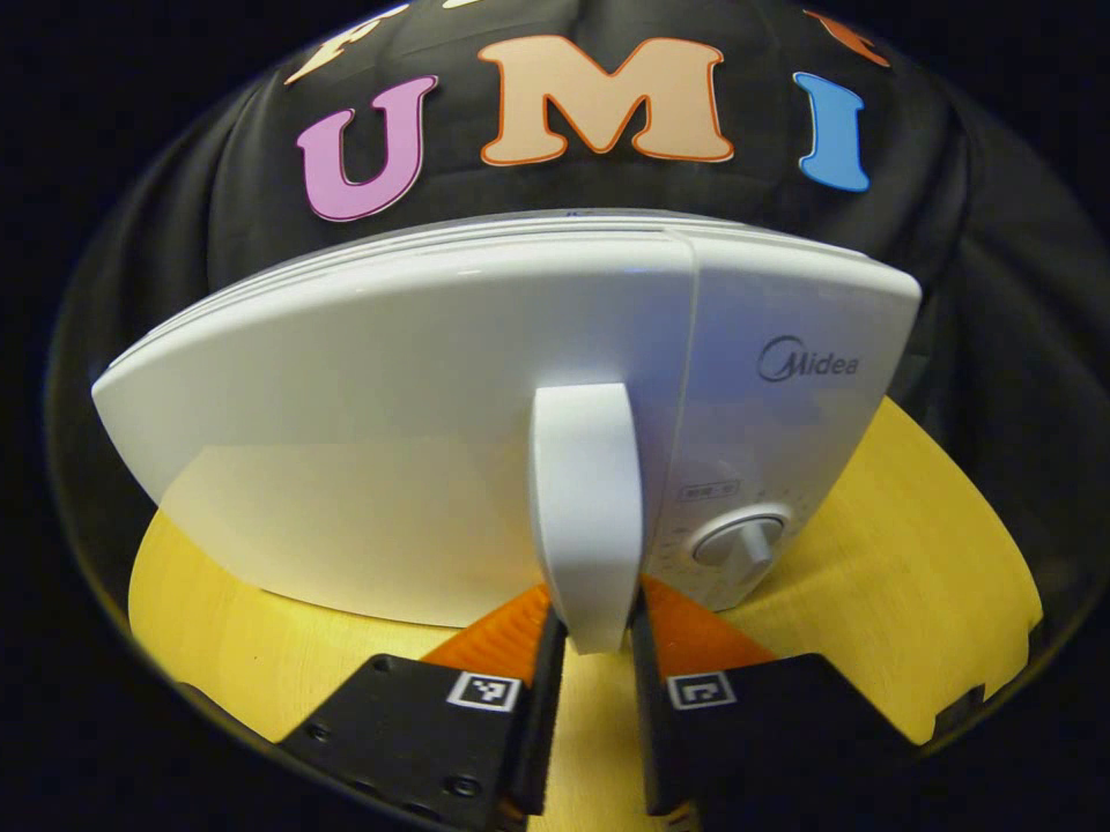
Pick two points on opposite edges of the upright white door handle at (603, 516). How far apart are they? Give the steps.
Physical span ≈ 2.1 cm
Edges: (532, 522), (643, 514)
Span in pixels = √((643 - 532)² + (522 - 514)²) = 111 px
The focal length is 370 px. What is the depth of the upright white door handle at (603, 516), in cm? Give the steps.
Depth = focal length × physical span / span in pixels = 370 × 2.1 / 111 = 7.0 cm
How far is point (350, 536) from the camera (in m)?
0.116
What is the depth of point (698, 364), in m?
0.074
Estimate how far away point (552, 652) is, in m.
0.085
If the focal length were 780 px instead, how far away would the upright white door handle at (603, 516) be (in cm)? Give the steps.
Depth = focal length × physical span / span in pixels = 780 × 2.1 / 111 = 14.8 cm
